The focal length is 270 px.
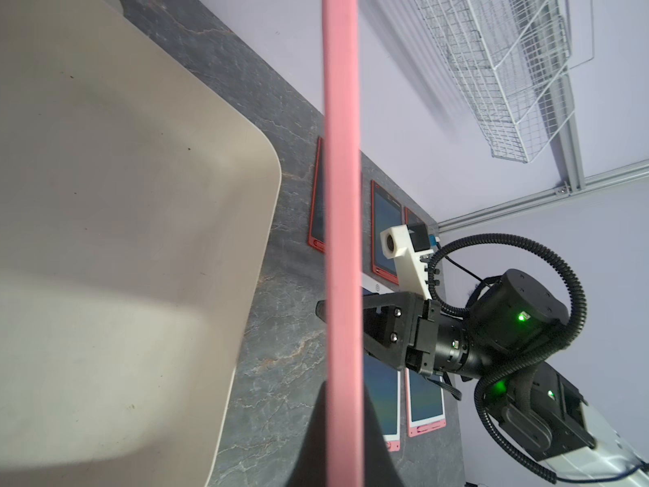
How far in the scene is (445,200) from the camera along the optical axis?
86.7 centimetres

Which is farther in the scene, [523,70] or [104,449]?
[523,70]

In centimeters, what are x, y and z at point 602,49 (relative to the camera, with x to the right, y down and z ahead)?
(47.6, -31.2, 44.3)

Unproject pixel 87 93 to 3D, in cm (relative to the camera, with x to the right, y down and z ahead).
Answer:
(-23.4, -13.9, 27.8)

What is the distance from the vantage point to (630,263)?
64.9cm

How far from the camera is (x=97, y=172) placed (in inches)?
10.67

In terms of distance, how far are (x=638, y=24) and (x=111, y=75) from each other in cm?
74.4

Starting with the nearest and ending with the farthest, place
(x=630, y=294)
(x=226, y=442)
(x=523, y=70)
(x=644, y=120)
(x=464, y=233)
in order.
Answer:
(x=226, y=442) < (x=523, y=70) < (x=644, y=120) < (x=630, y=294) < (x=464, y=233)

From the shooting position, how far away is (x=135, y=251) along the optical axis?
0.278 meters

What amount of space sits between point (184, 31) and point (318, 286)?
392mm

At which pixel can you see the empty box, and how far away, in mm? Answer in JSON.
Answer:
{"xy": [112, 212], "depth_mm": 272}

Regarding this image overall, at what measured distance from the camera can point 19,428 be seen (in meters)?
0.205

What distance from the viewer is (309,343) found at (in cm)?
41.7

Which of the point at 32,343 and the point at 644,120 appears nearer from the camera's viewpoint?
the point at 32,343

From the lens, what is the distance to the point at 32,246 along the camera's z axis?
23.0 cm

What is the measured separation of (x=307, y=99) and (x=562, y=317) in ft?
1.708

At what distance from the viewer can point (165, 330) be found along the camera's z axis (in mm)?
281

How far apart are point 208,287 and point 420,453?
54.7 centimetres
